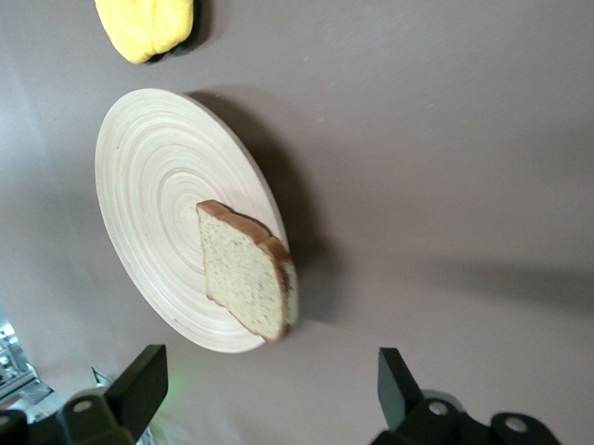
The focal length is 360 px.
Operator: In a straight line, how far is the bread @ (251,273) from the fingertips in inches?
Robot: 6.1 in.
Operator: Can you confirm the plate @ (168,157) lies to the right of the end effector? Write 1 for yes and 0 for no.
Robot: 0
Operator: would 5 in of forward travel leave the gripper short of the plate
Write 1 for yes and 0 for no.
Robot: 1
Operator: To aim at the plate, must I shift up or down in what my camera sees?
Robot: Up.
